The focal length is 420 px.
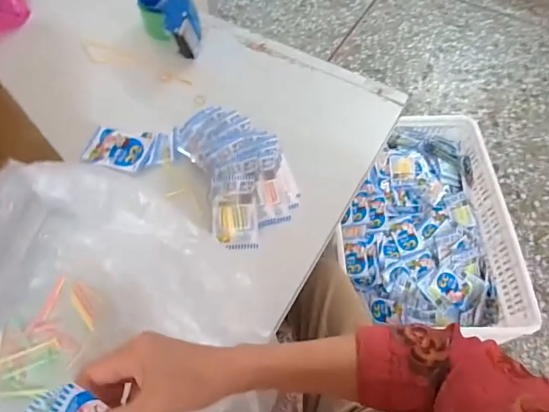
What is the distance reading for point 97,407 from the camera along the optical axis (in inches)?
12.53

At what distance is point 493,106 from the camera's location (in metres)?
1.596

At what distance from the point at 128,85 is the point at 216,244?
1.343 ft

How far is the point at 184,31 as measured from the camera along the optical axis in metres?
0.704

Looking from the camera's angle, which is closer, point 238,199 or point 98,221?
point 98,221

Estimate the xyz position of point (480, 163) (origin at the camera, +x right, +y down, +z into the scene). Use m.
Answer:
(0.554, -0.115, 1.116)

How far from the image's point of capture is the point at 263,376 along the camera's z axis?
33.4 centimetres

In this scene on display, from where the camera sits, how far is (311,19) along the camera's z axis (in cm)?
183.3

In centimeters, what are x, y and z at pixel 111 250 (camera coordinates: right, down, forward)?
(-19.7, 5.3, 50.2)

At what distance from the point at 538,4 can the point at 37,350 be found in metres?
2.393

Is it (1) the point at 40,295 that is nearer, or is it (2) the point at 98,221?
(2) the point at 98,221

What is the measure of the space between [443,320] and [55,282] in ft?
2.750

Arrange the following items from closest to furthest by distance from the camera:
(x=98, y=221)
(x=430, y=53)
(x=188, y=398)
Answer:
(x=188, y=398) < (x=98, y=221) < (x=430, y=53)

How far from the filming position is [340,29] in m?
1.799

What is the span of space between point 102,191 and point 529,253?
1.305m

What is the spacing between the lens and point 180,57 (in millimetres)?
767

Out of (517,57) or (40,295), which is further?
(517,57)

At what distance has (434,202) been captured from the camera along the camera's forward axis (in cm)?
108.3

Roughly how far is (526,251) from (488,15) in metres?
1.166

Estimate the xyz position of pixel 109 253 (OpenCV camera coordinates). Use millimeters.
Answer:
(-201, 58, 506)

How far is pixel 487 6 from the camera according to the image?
1.904 metres

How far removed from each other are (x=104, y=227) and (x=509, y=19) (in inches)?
81.21

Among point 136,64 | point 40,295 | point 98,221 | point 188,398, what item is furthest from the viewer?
point 136,64
